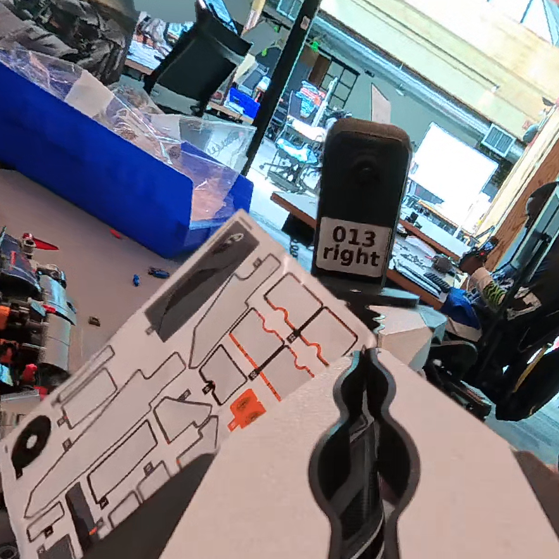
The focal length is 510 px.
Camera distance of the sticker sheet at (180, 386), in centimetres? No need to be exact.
16 cm.
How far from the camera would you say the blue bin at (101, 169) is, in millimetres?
676 mm.
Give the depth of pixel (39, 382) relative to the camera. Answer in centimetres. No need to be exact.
32 cm.
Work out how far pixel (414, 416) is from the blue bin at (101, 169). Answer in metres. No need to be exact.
0.63 m.
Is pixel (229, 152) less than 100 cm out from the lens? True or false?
True.
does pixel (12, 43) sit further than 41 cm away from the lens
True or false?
True.
